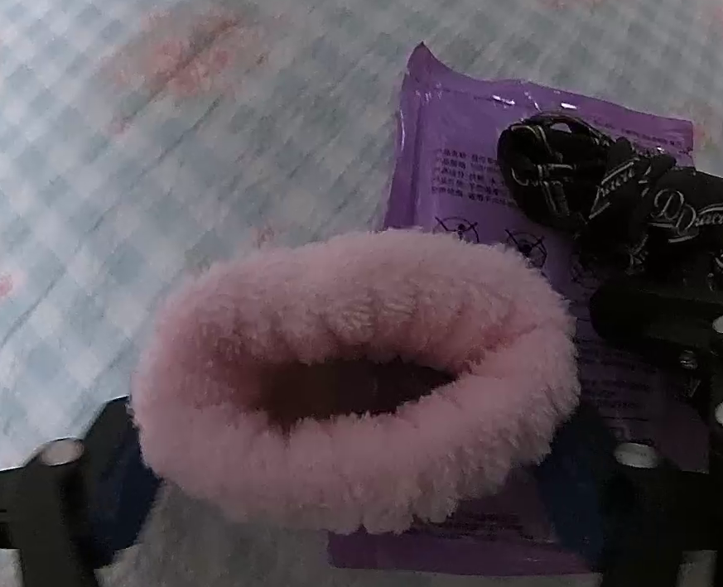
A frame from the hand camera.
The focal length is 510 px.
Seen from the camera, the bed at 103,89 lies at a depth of 5.1 in.
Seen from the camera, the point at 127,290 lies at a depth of 4.4 in.
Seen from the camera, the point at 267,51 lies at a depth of 5.1 in.
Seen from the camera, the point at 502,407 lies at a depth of 2.9 in.
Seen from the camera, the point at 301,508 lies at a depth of 2.8 in.
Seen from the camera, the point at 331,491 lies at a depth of 2.8 in.
